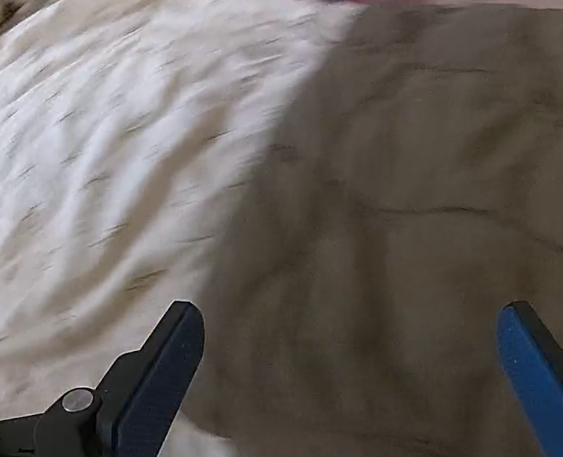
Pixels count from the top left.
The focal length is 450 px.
<question>How far would I have to move to get from the jacket at pixel [537, 225] to the surface at [41, 156] in a straight line? In cm, please. Roughly is fine. Answer in a sentence.</question>
<answer>Measured in 3D, the distance from the jacket at pixel [537, 225] to the surface at [41, 156] is 36 centimeters.</answer>
<question>Need the closer of the surface at [226, 124] and the jacket at pixel [537, 225] to the camera. Answer in a sentence.</question>
<answer>Between the surface at [226, 124] and the jacket at pixel [537, 225], the one closer to the camera is the jacket at pixel [537, 225].</answer>
<question>Let me know the depth of the surface at [322, 368]. In cm, please. Roughly is fine. Answer in a sentence.</question>
<answer>The image puts the surface at [322, 368] at a depth of 19 centimeters.</answer>
<question>camera to the surface at [124, 394] longer than camera to the surface at [150, 298]? Yes or no?</question>
<answer>no</answer>
<question>Is it more than 63 centimeters from the camera to the surface at [22, 193]? Yes or no?</question>
<answer>no</answer>
<question>Could you estimate how far the surface at [41, 156] is from the camera? In cm, please. Roughly is fine. Answer in a sentence.</question>
<answer>Looking through the camera, the surface at [41, 156] is about 34 centimeters away.</answer>
<question>What's the z-distance of the surface at [153, 192] from the camera? In cm, please. Roughly is fine. Answer in a sentence.</question>
<answer>Measured from the camera, the surface at [153, 192] is 31 centimeters away.</answer>
